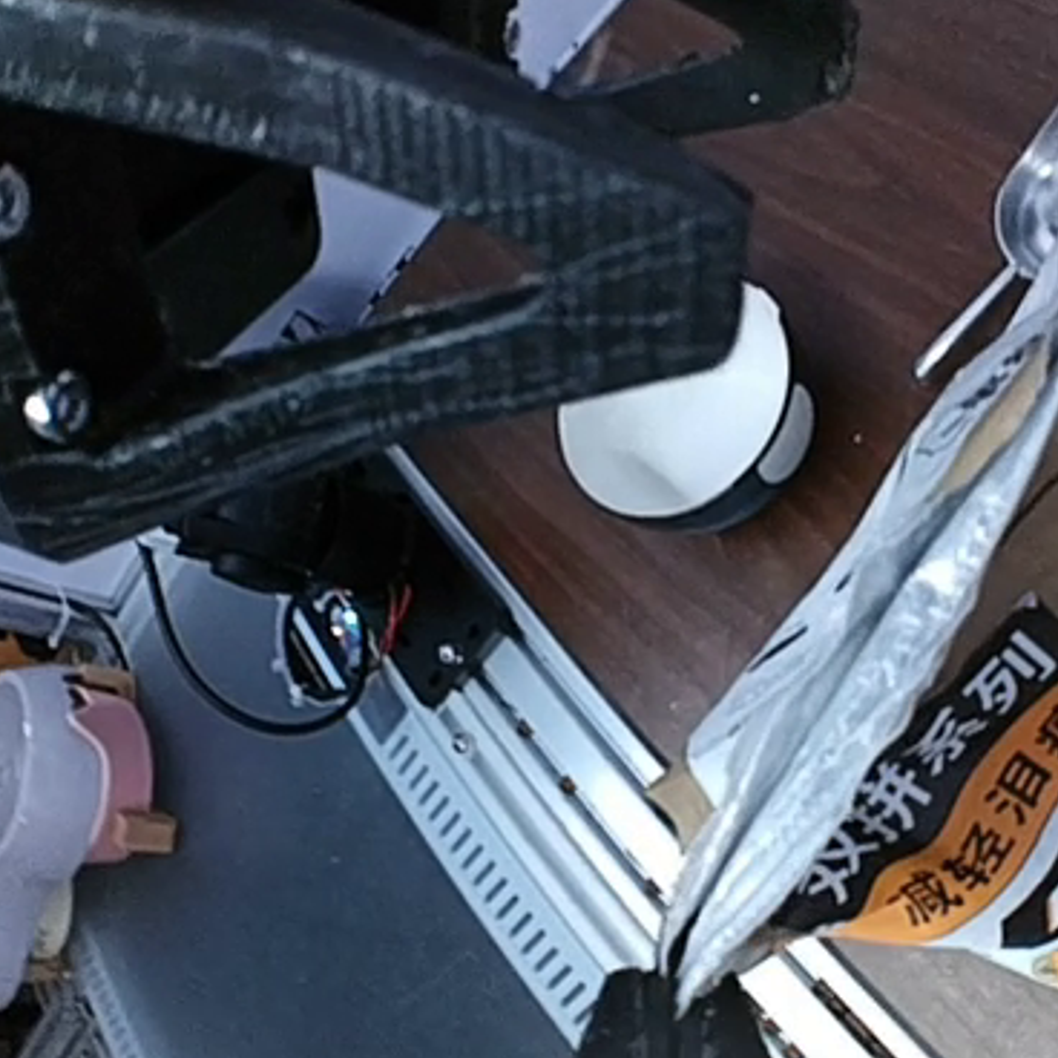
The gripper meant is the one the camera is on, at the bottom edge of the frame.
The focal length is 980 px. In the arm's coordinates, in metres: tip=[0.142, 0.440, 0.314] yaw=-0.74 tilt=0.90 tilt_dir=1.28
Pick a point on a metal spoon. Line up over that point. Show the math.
Metal spoon: pixel (1036, 202)
Going straight down, the gripper lands at: (864, 947)
Error right in the picture ≈ 0.038 m
Error up in the picture ≈ 0.279 m
Picture right, in the arm's axes = (cos(yaw), sin(yaw)) = (cos(-0.74), sin(-0.74)) = (0.738, -0.674)
Picture up, in the arm's axes = (-sin(yaw), cos(yaw)) = (0.674, 0.738)
Move = error right × picture right + error up × picture up = 0.038 × (0.738, -0.674) + 0.279 × (0.674, 0.738) = (0.216, 0.180) m
Target = tip + move = (0.142, 0.440) + (0.216, 0.180) = (0.358, 0.620) m
Distance to move = √(0.216² + 0.180²) = 0.281 m
Already lined up (within 0.02 m)? 0.281 ≥ 0.02, so no
